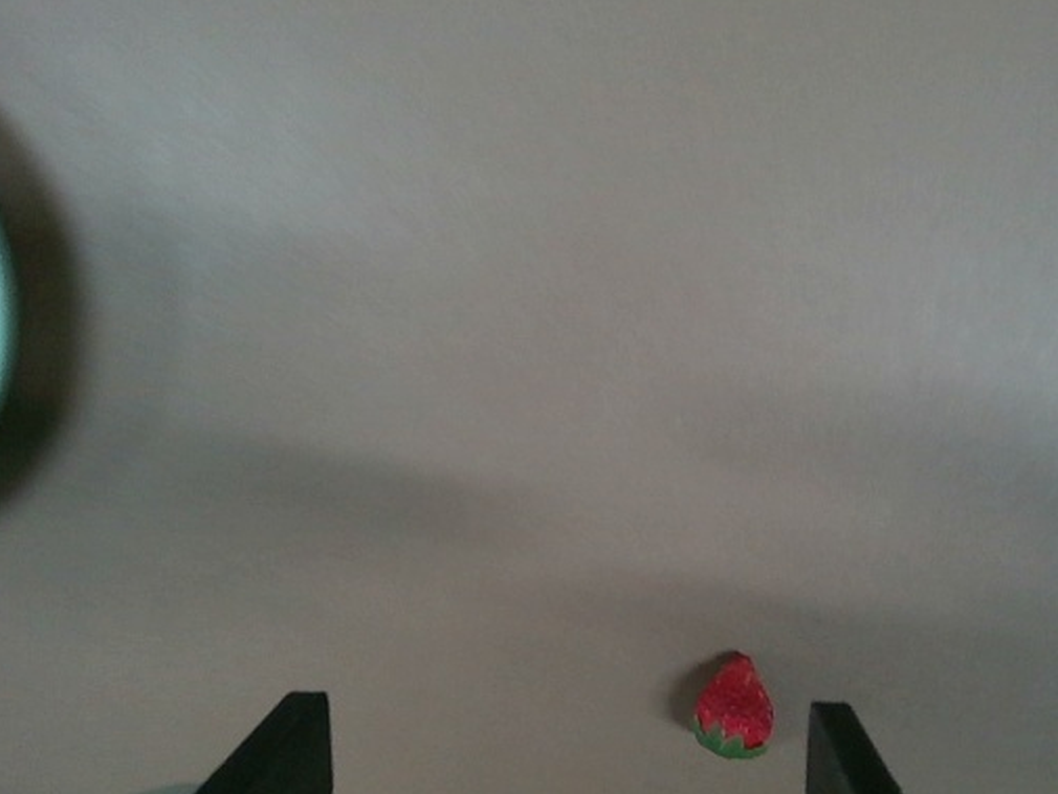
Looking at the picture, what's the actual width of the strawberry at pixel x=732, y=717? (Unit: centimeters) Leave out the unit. 2.7
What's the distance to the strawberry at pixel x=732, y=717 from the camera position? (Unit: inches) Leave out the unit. 11.6
